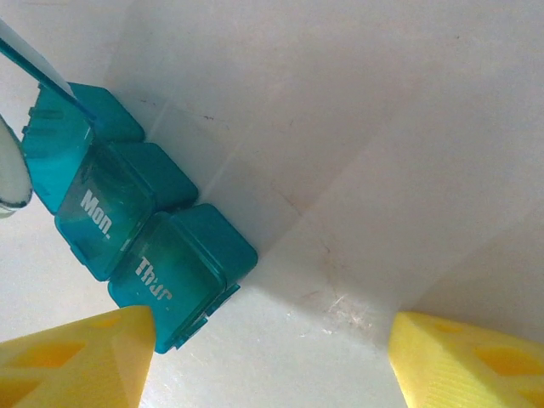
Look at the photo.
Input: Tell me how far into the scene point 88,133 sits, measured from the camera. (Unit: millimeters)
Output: Looks like 92 millimeters.
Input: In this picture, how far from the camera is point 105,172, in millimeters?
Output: Depth: 92 millimeters.
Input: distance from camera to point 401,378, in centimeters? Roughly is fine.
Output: Looks like 9 centimeters.
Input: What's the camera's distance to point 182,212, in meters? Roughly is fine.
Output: 0.09 meters or so.
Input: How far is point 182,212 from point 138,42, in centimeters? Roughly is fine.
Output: Looks like 6 centimeters.
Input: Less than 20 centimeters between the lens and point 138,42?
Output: yes
